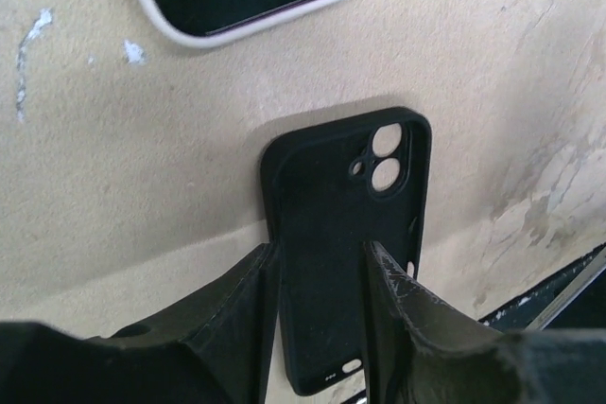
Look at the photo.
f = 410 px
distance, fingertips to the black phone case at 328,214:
29 millimetres
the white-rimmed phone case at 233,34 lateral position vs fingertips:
left: 23 millimetres
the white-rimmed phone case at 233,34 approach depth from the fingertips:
26 millimetres
